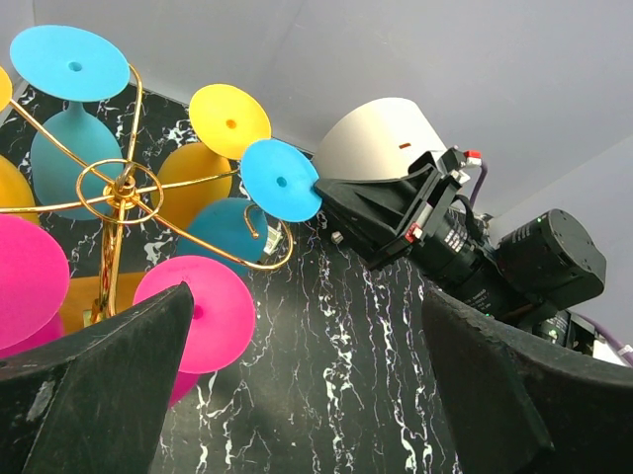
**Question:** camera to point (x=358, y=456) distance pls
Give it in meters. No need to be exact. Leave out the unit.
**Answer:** 0.60

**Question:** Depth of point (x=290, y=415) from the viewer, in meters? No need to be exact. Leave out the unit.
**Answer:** 0.58

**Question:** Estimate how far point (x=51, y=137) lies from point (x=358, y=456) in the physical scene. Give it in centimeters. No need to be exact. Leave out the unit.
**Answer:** 58

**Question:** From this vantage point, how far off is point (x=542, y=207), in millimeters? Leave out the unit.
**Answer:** 1025

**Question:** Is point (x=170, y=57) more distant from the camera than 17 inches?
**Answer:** Yep

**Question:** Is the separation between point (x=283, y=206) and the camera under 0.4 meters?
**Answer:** Yep

